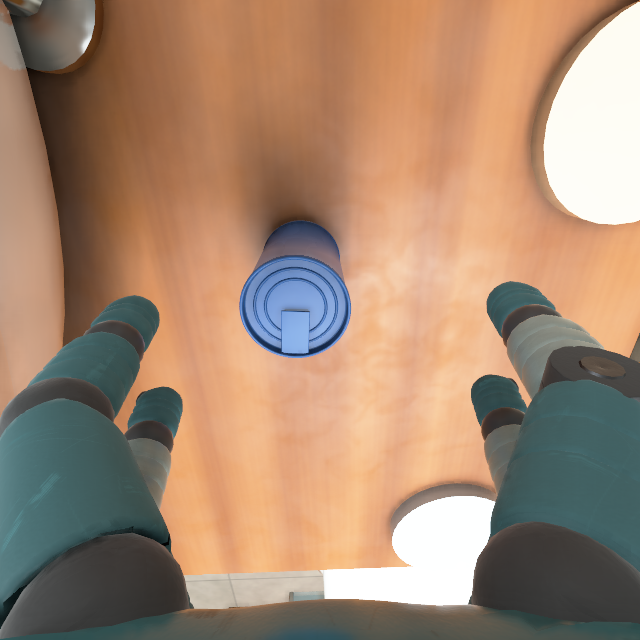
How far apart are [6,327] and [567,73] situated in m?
0.28

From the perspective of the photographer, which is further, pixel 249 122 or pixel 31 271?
pixel 249 122

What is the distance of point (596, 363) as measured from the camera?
0.07 m

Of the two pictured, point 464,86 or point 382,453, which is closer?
point 464,86

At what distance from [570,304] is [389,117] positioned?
0.625 feet

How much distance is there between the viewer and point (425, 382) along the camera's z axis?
0.964 feet

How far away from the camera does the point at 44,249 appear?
15.5cm

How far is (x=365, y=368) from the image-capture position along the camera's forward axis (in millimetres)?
287

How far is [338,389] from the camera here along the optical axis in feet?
0.97

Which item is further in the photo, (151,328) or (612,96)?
(612,96)

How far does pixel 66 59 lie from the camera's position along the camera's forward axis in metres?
0.19

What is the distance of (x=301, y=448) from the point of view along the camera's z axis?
12.79 inches

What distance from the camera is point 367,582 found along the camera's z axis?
3.128 ft

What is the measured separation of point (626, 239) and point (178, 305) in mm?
319

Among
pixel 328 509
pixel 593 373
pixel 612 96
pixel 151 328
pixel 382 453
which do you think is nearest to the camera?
pixel 593 373

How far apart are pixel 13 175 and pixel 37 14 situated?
0.379 ft

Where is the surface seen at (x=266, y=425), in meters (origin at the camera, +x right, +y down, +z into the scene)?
(-0.047, 0.093, 0.312)

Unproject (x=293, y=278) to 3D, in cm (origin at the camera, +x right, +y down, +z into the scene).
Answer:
(-1.2, -1.9, 16.5)

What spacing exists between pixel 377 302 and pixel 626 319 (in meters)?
0.19

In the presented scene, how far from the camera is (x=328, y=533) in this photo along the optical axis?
1.249 feet

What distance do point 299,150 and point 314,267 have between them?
9.5cm

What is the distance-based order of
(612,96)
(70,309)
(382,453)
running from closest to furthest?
(612,96) < (70,309) < (382,453)

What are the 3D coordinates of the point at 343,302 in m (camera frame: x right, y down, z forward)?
(0.011, -0.009, 0.171)
